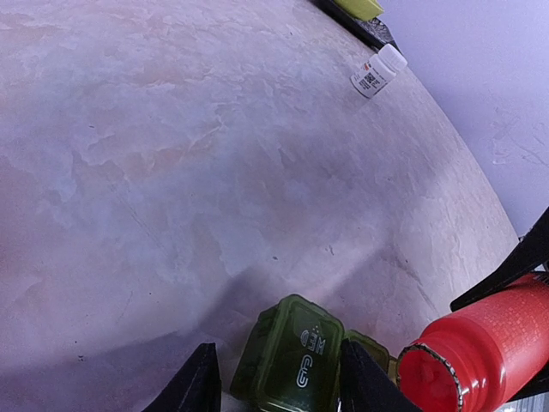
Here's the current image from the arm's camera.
camera to the small white plastic bottle @ column 377, row 70 distance pls
A: 11 cm
B: 7 cm
C: 27 cm
D: 17 cm
C
Which is closest to the camera between point column 496, row 24 and the marbled desk @ column 172, row 172?
A: point column 496, row 24
B: the marbled desk @ column 172, row 172
B
depth from camera for point column 353, row 175
A: 21 cm
B: 30 cm
C: 14 cm
A
